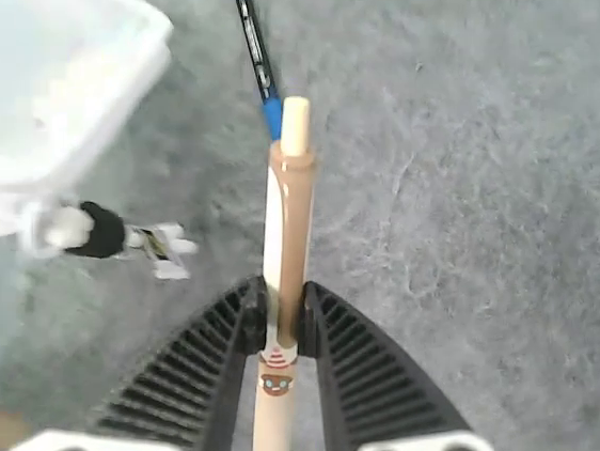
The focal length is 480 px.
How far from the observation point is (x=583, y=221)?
325mm

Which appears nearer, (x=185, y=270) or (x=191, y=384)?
(x=191, y=384)

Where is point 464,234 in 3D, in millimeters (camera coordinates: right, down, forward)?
(113, 6, 325)

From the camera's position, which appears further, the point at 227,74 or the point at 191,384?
the point at 227,74

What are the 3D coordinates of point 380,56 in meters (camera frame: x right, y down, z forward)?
(0.058, -0.121, 0.341)

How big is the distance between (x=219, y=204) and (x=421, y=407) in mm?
259

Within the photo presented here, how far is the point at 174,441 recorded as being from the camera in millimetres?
81

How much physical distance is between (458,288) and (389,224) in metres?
0.062

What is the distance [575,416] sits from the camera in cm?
30.7

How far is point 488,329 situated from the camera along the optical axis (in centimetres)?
31.6

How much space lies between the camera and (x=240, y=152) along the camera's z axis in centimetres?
33.6

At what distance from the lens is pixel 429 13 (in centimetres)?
34.4

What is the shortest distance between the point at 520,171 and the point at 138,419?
0.312 metres

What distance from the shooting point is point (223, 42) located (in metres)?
0.346

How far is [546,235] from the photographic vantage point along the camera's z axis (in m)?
0.324

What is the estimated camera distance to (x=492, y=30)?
0.342 meters

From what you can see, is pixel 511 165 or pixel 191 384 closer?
pixel 191 384

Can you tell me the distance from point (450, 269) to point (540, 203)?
3.10 inches

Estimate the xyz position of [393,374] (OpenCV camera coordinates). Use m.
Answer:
(0.019, 0.030, 0.098)

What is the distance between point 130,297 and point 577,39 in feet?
1.189

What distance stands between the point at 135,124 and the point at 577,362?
1.111 ft
